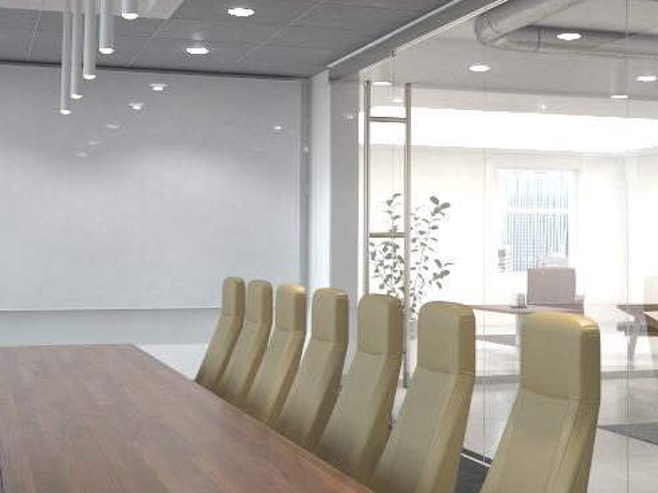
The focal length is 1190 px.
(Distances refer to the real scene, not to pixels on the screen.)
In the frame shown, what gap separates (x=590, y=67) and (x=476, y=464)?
3129mm

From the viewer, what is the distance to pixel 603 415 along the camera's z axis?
683 cm

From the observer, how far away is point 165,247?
1267 centimetres

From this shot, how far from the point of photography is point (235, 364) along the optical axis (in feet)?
25.2

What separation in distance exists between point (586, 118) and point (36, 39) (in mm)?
5916

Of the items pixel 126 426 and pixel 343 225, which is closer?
pixel 126 426

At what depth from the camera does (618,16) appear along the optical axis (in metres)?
6.67

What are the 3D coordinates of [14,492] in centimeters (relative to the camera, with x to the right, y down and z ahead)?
(-91, 71, 357)

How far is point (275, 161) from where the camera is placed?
13.0 m

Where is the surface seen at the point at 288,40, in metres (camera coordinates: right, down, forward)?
(-0.37, -1.88, 10.88)

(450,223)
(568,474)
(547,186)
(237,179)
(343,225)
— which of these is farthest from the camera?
(237,179)

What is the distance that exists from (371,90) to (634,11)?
15.5 ft

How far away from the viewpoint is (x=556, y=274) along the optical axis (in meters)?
7.40

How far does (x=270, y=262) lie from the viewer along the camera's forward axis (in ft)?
42.6

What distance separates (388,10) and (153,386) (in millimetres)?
4291

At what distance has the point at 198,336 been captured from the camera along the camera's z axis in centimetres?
1298

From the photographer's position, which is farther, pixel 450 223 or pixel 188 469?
pixel 450 223

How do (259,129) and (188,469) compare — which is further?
(259,129)

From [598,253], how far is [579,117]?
0.85 metres

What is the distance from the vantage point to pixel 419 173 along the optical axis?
32.1ft

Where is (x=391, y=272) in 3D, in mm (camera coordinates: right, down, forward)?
(550, 223, 10452)

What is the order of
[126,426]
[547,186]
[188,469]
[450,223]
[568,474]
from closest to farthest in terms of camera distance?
[568,474]
[188,469]
[126,426]
[547,186]
[450,223]

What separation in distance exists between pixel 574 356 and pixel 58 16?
732 centimetres
